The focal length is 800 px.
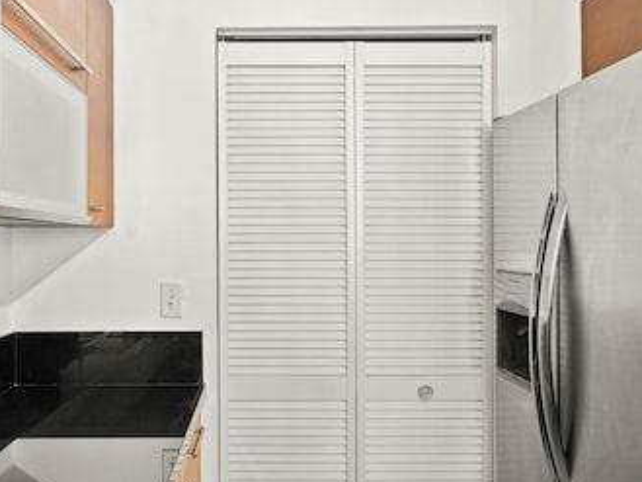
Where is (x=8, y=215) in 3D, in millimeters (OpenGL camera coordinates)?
(-622, 51, -1547)

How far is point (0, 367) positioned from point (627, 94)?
6.20 ft

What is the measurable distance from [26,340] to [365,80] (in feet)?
4.60

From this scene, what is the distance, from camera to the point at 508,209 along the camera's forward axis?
2407 millimetres

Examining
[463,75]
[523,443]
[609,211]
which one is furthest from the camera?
[463,75]

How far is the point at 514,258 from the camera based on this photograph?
235cm

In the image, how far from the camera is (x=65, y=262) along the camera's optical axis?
2569 millimetres

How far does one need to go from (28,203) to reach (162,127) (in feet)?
3.63

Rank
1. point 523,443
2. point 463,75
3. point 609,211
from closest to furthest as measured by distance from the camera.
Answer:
point 609,211 → point 523,443 → point 463,75

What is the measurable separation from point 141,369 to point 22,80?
128 centimetres

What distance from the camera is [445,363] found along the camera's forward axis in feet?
8.71

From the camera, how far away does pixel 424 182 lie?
104 inches

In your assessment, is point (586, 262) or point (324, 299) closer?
point (586, 262)

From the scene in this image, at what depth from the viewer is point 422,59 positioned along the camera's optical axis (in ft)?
8.71

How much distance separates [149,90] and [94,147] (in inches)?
18.1

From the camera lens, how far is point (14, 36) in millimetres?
1465

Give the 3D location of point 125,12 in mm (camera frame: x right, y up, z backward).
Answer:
(-645, 753, -2601)

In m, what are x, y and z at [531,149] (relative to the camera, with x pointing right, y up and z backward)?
(0.56, 0.25, -2.20)

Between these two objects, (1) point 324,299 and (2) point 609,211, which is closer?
(2) point 609,211

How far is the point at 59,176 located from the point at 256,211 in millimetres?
901

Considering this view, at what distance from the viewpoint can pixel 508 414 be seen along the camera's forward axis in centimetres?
242

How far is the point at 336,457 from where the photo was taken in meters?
2.64

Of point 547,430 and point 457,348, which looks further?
point 457,348
